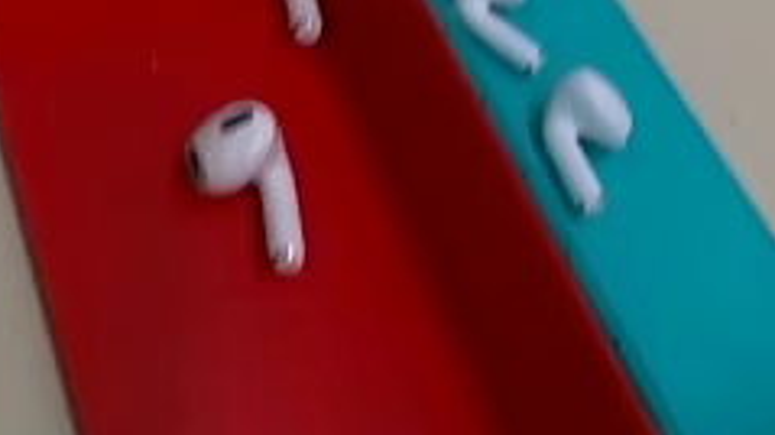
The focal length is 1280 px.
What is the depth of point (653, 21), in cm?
30.6
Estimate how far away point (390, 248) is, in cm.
24.1
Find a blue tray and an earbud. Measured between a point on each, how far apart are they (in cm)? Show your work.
Blue tray: pixel (679, 293), depth ≈ 24.9 cm
Earbud: pixel (238, 147), depth ≈ 23.5 cm
Difference in the image plane ≈ 9.0 cm
Depth difference = 24.9 − 23.5 = 1.4 cm
Distance = √(difference in the image plane² + depth difference²) = √(9.0² + 1.4²) = 9.1 cm
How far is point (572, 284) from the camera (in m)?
0.208
